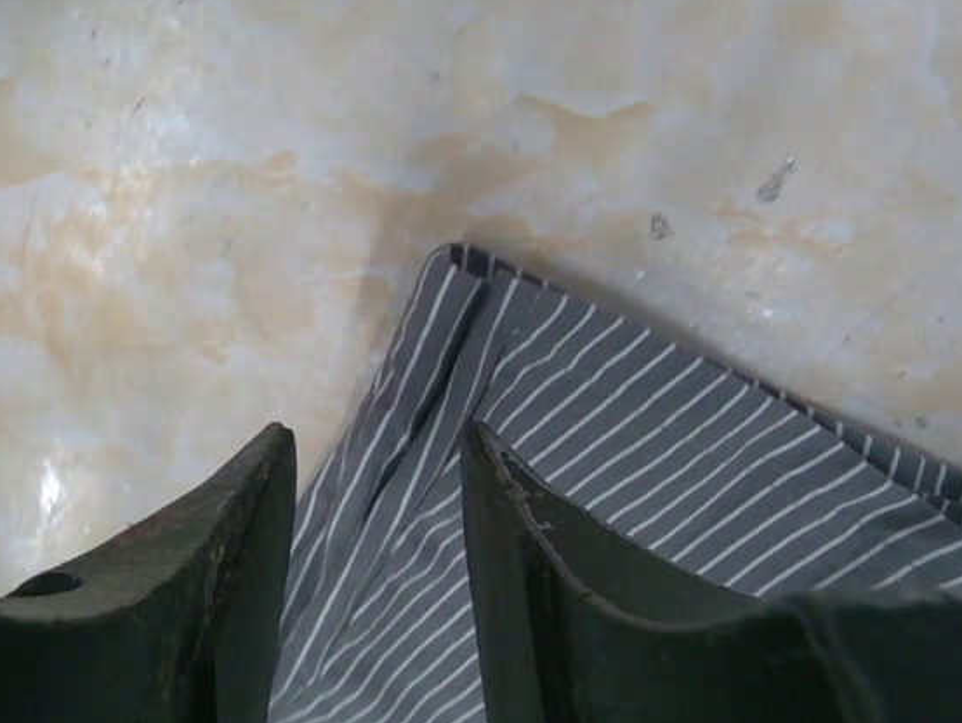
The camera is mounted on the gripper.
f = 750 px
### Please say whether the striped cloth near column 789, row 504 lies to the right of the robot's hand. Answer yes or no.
Yes.

